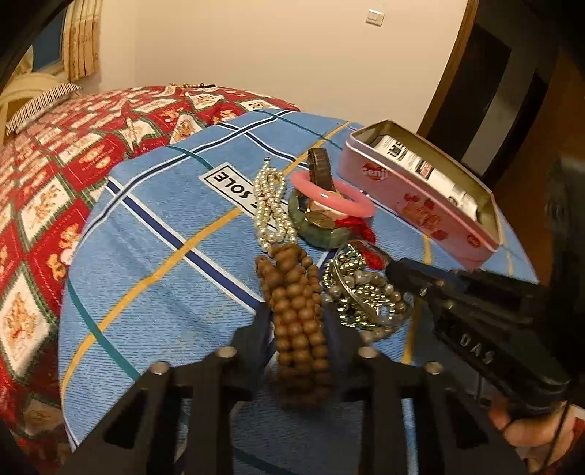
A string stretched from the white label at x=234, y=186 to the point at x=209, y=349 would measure 5.3 inches.
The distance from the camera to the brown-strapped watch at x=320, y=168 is 6.9 inches.
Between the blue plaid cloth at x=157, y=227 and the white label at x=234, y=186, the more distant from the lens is the white label.
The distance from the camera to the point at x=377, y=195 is 8.6 inches.
